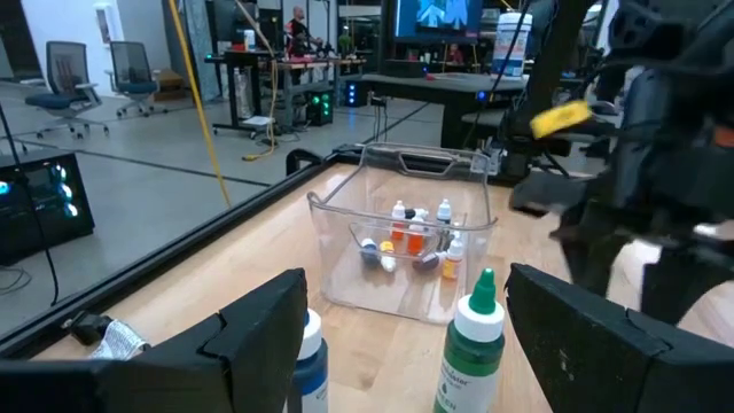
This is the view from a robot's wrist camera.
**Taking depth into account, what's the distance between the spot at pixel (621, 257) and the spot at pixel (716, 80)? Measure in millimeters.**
336 millimeters

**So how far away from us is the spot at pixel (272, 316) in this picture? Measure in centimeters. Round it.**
8 centimeters

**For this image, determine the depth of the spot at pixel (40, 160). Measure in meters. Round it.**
1.90 meters

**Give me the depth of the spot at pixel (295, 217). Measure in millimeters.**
547 millimeters

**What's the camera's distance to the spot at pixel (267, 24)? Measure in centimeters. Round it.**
341 centimeters

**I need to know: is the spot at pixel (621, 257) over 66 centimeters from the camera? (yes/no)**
no

